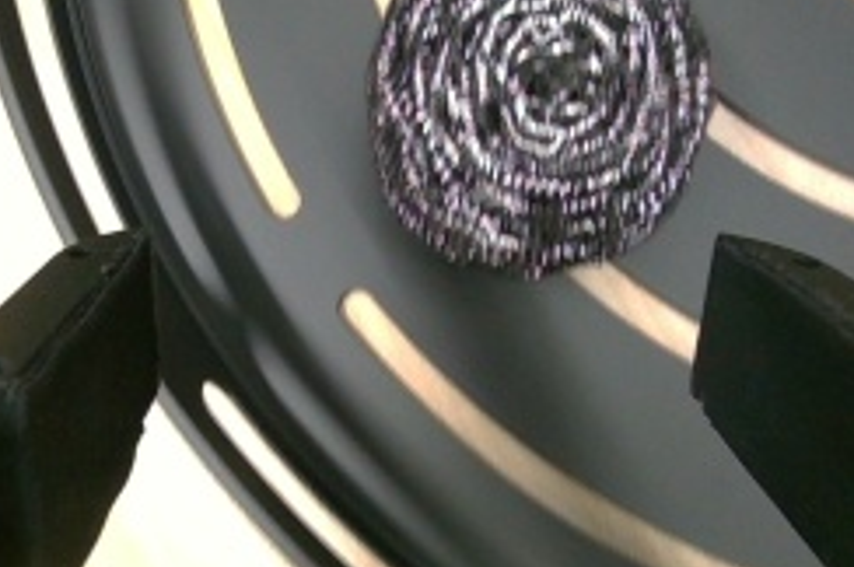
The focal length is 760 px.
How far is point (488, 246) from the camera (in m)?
0.131
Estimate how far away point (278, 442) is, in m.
0.163
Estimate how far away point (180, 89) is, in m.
0.169
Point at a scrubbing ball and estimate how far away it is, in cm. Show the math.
Position in the image: (547, 92)
Opposite edges: (373, 141), (707, 63)
Size in pixels = √((707 − 373)² + (141 − 63)²) = 343 px
True size ≈ 5.6 cm
Distance from the camera = focal length × true size / size in pixels = 760 × 5.6 / 343 = 12.4 cm
